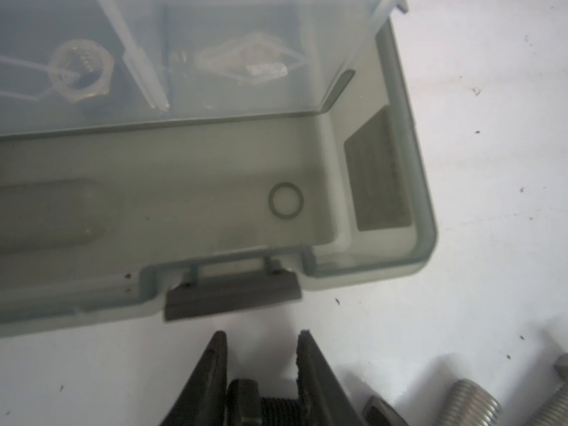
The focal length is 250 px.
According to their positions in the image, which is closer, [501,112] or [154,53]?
[154,53]

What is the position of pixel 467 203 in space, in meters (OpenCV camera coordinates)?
(0.089, -0.005, 0.128)

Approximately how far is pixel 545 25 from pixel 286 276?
0.706 ft

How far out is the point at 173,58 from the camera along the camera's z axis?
70 mm

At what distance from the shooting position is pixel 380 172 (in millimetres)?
82

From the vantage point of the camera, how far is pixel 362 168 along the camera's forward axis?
0.092m

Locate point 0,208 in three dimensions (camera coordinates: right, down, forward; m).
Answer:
(-0.110, -0.002, 0.086)

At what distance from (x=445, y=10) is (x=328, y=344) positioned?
0.579 feet

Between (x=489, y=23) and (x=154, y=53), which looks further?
(x=489, y=23)

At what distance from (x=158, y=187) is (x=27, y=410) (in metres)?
0.088

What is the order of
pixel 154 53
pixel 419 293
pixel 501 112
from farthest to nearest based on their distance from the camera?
pixel 501 112 → pixel 419 293 → pixel 154 53

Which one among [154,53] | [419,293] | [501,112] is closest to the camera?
[154,53]

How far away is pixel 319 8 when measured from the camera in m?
0.063

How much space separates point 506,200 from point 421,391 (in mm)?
95

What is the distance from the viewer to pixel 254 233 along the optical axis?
106mm

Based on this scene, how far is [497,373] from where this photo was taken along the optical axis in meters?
0.119

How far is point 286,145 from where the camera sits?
113 mm

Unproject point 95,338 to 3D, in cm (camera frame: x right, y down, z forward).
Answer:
(-7.3, 4.5, 9.0)

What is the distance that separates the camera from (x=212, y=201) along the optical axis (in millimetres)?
104

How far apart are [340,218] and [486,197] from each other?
0.251 ft

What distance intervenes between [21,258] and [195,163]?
0.246ft

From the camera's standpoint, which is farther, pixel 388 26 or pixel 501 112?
pixel 501 112

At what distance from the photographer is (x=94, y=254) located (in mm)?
92
